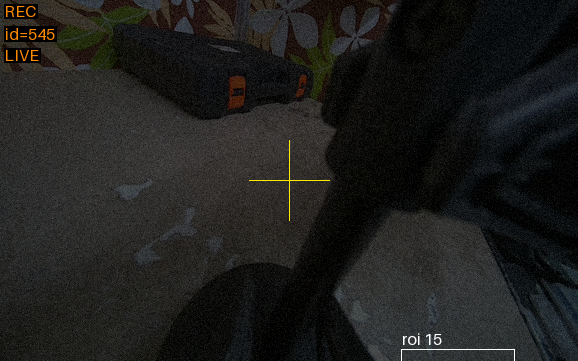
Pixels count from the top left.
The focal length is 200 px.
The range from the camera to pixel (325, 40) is 0.61m.
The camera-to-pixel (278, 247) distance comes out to 0.19m.
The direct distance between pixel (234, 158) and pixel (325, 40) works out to 0.53m.
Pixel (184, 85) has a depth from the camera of 0.31m.
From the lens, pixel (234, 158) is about 0.27m away.
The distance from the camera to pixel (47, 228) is 0.15m.
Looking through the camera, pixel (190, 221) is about 0.18m away.
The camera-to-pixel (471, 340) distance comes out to 0.17m.
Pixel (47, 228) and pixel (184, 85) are 0.23m apart.
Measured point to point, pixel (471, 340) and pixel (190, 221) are 0.26m apart.
